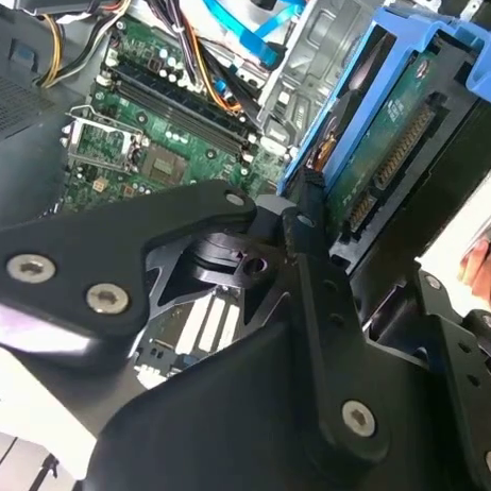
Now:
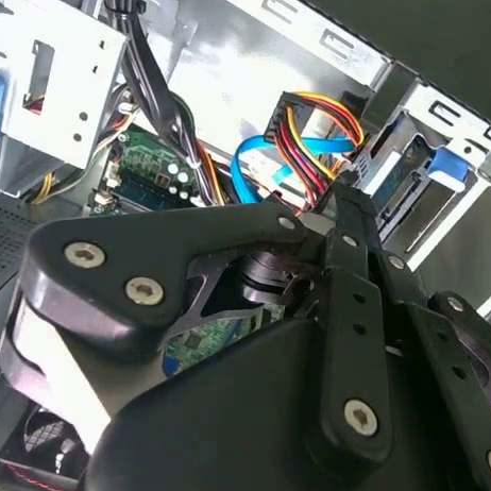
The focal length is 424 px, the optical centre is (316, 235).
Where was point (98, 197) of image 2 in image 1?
[99, 78]
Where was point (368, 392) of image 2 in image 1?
on the gripper
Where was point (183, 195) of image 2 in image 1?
[171, 78]
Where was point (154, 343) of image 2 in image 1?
on the gripper
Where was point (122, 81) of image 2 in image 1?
out of view
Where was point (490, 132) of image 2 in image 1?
out of view
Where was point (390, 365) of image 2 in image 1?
on the gripper
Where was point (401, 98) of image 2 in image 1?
out of view
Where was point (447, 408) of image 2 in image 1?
on the gripper
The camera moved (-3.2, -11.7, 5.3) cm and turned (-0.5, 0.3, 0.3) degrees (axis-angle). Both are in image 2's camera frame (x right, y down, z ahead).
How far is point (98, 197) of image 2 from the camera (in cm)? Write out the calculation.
In image 1: (99, 78)
Lens distortion: small
With the camera's turn undone = (99, 78) rotated by (0.5, -0.3, -0.3) degrees = (95, 74)
Parallax in y = 74 - 197 = -123 px
Pixels from centre = 74 - 235 = -161 px
Depth = (focal length * move down - pixels from centre * move ahead) / parallax = (424 * (-11.7) - (-161) * 5.3) / (-123) = (-4960.8 - (-853.3)) / (-123) = -4107.5 / (-123) = 33.4 cm
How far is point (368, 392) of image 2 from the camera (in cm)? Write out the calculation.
In image 1: it moves with the camera, so can't triangulate
Depth by eye ~ 6.8 cm
